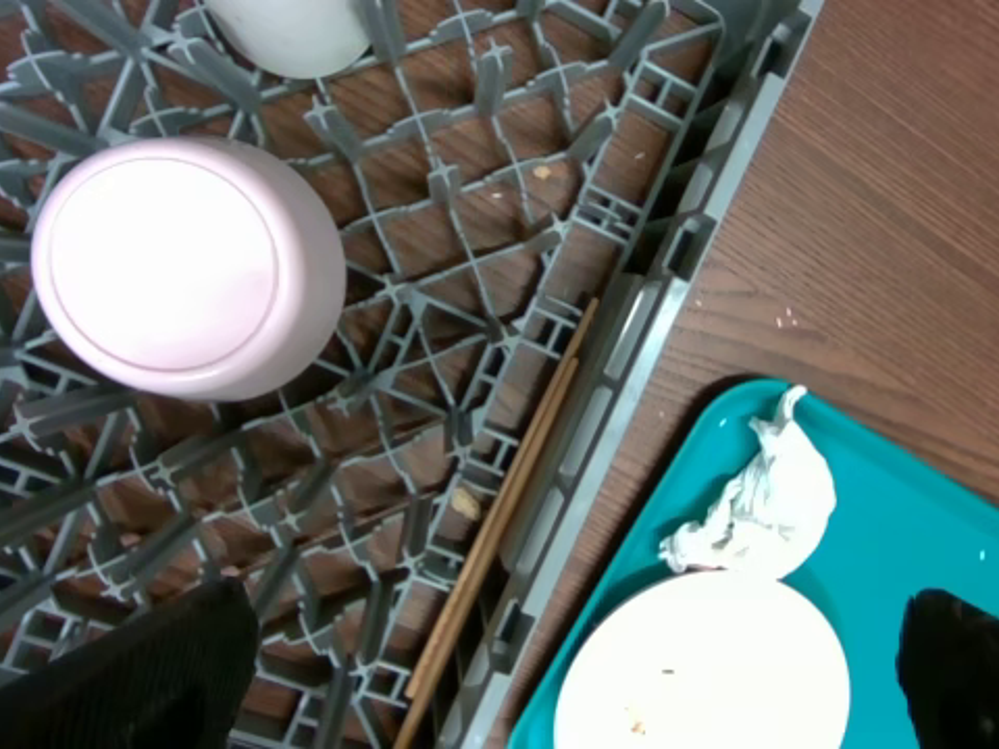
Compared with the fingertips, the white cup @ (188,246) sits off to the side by 15.0cm to the left.
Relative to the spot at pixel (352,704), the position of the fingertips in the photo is higher.
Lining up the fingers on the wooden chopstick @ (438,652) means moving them 8.0cm to the left and 23.3cm down.
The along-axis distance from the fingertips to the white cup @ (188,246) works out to 18.3cm.
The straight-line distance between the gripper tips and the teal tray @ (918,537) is 41.7cm.
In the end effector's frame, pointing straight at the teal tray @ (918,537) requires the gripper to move down.
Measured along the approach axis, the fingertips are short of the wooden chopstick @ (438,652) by 20.1cm.
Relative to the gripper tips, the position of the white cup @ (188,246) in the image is higher.
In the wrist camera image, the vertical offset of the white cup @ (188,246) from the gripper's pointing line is 0.3cm up.
